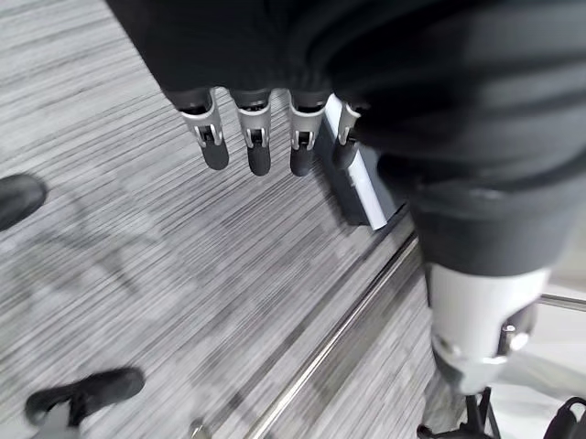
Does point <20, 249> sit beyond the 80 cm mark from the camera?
no
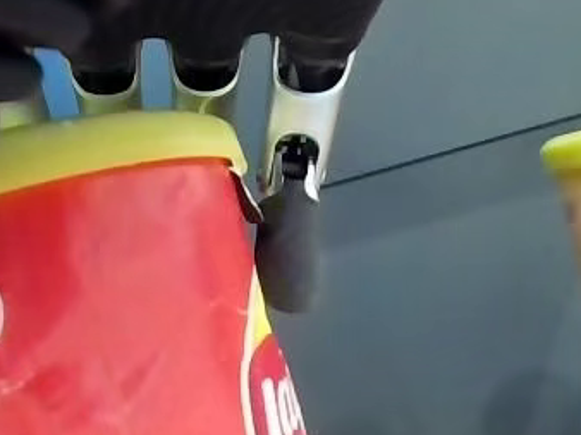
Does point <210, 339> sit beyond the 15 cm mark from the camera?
no
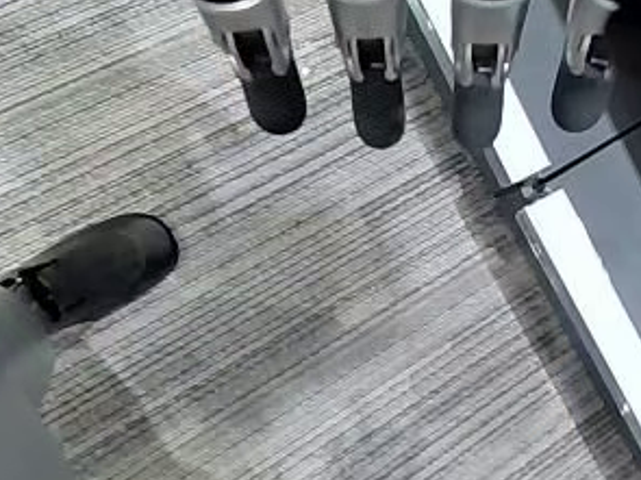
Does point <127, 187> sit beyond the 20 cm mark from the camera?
yes
